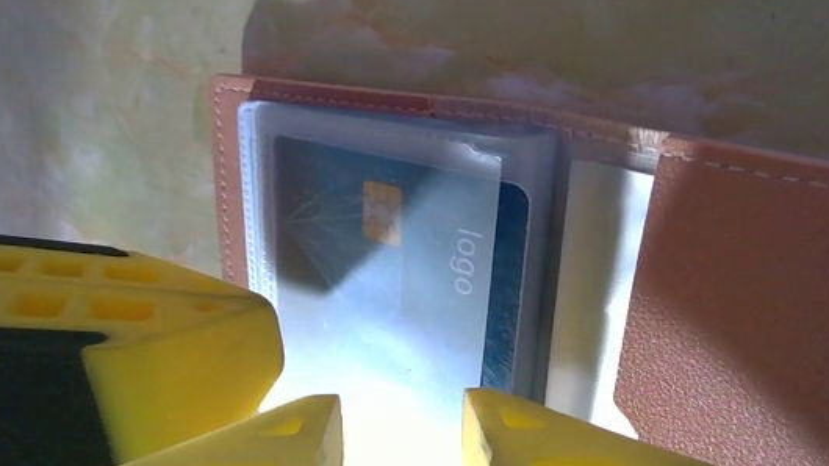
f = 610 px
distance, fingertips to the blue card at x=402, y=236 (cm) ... 3.1
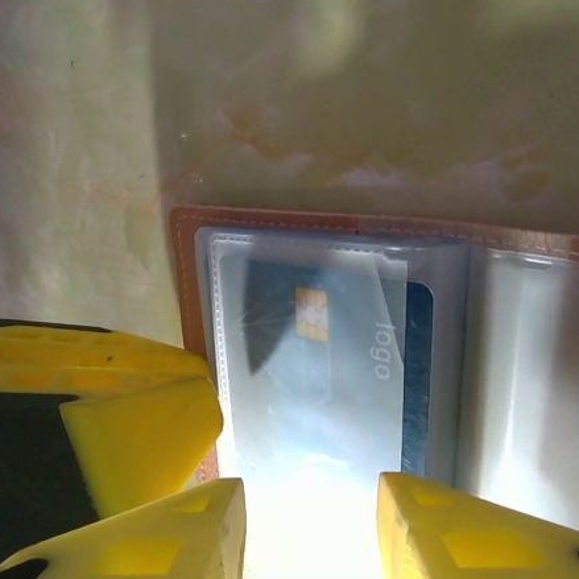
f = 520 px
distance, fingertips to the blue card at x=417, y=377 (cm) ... 3.0
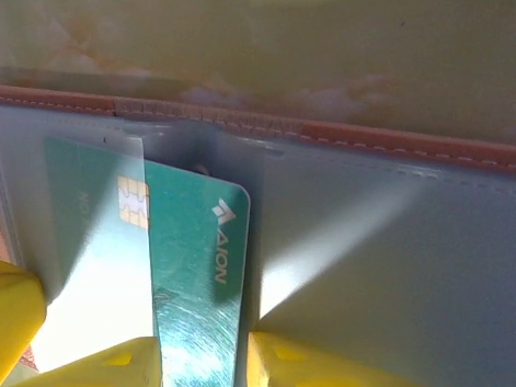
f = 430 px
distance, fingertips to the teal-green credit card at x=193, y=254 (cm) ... 2.4
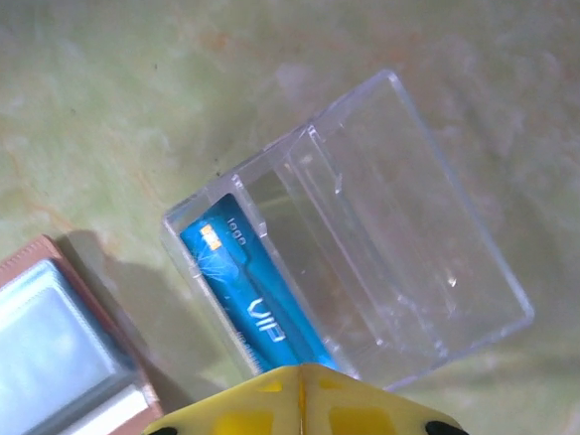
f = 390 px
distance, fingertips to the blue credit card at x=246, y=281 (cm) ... 7.3
